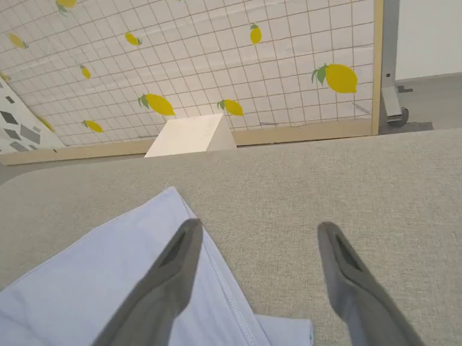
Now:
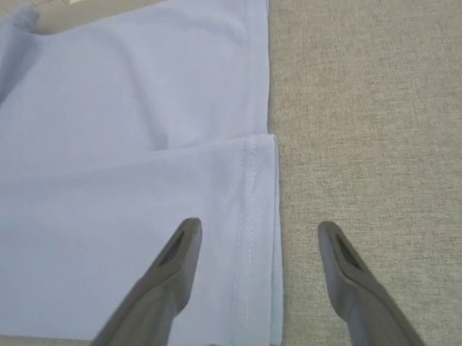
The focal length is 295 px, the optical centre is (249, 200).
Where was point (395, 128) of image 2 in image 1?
[422, 315]
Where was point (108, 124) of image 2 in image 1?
[204, 267]
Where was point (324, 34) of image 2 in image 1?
[369, 227]
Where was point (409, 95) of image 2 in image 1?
[432, 290]
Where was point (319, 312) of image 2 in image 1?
out of view
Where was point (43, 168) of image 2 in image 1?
hidden
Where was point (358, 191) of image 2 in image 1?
out of view
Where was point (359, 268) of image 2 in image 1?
on the gripper
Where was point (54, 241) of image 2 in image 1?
out of view
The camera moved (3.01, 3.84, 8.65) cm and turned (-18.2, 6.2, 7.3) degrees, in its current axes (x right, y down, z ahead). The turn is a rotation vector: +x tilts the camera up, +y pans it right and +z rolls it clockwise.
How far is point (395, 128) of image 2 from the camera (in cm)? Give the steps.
Same point in image 1: (422, 315)
Lens distortion: small
With the camera's turn undone = (422, 315) rotated by (18.2, -6.2, -7.3) degrees = (379, 195)
Disparity in y = 195 - 128 = 67 px
Pixels from centre = 195 - 200 = -5 px
Depth = (focal length · move down - pixels from centre · move ahead) / disparity = (295 · 3.84 - (-5) · 8.65) / 67 = (1132.8 - (-43.25)) / 67 = 1176.05 / 67 = 17.6 cm
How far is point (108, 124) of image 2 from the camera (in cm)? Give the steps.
Same point in image 1: (204, 267)
Lens distortion: small
With the camera's turn undone = (204, 267) rotated by (18.2, -6.2, -7.3) degrees = (175, 180)
Disparity in x = 175 - 108 = 67 px
Pixels from centre = 175 - 249 = -74 px
Depth = (focal length · move right - pixels from centre · move ahead) / disparity = (295 · 3.01 - (-74) · 8.65) / 67 = (887.95 - (-640.1)) / 67 = 1528.05 / 67 = 22.8 cm
